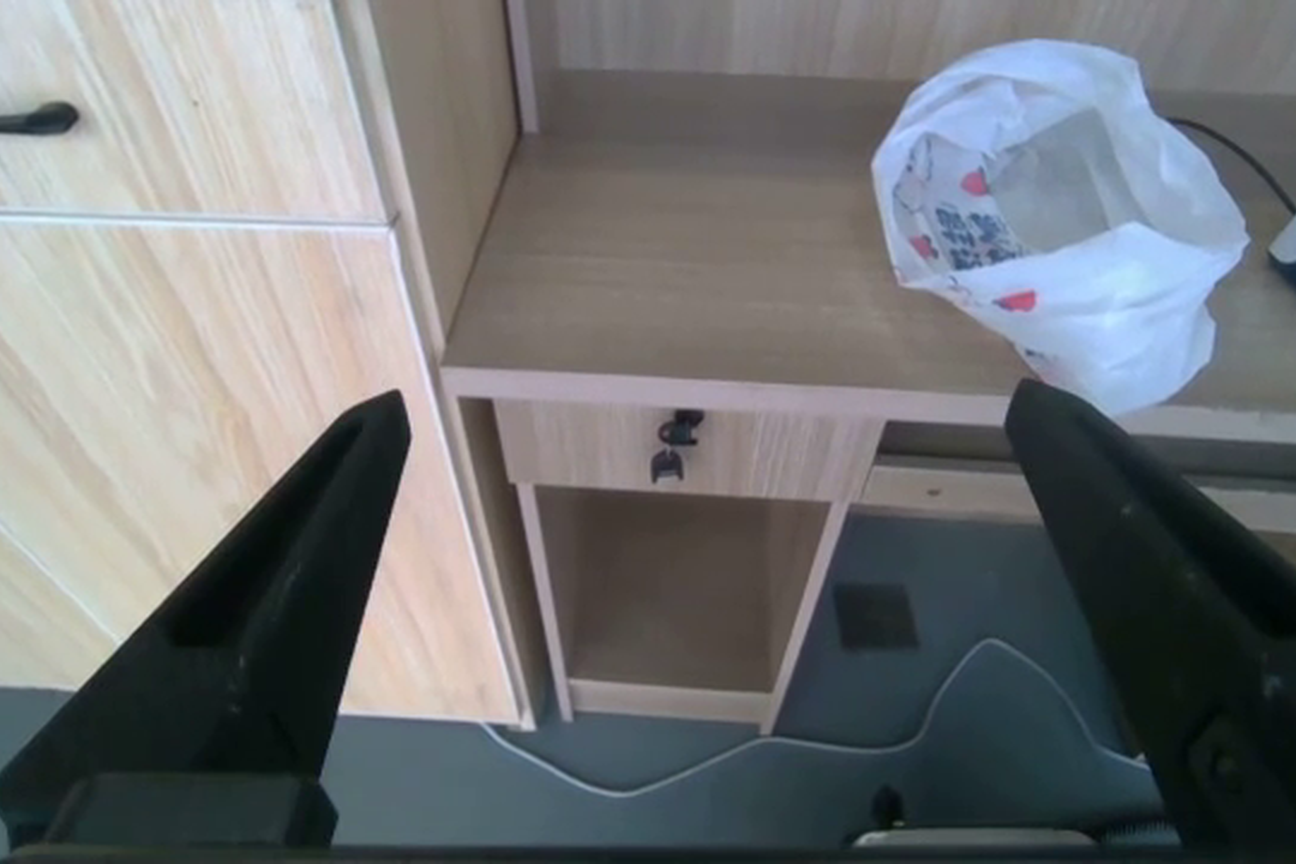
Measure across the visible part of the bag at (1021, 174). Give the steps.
True size ≈ 25.7 cm
Opposite edges: (909, 98), (1205, 299)
Size in pixels = √((1205 − 909)² + (299 − 98)²) = 358 px
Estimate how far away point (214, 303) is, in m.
0.487
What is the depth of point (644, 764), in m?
0.983
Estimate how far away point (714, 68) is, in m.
0.774
